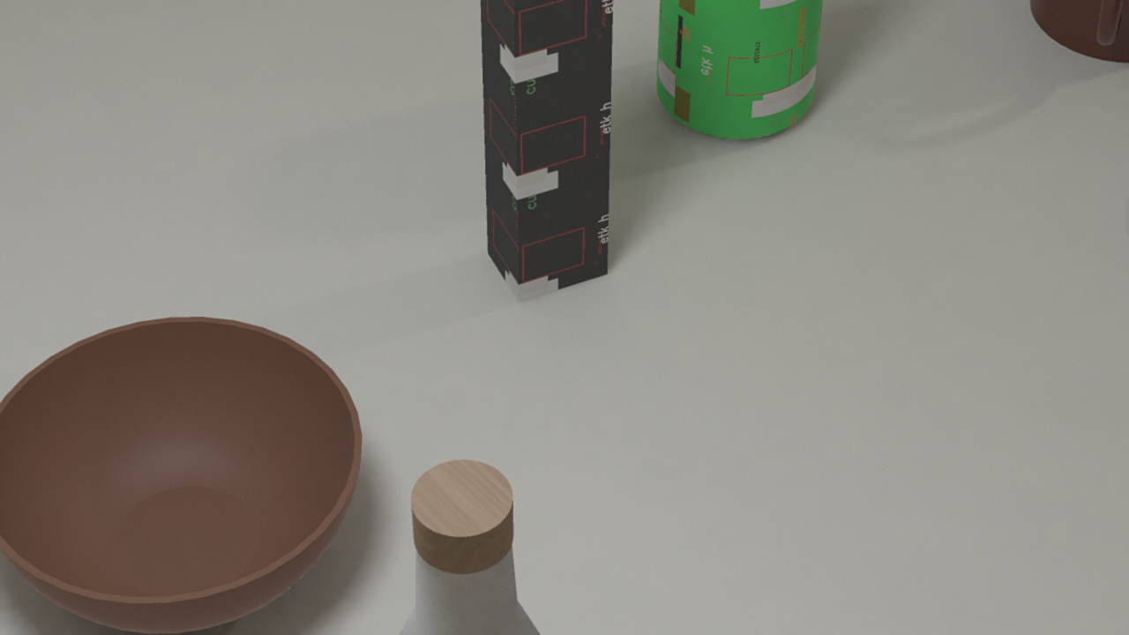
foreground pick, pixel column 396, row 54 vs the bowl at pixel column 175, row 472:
bowl at pixel column 175, row 472
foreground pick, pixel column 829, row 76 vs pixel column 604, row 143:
pixel column 604, row 143
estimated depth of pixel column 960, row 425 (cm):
101
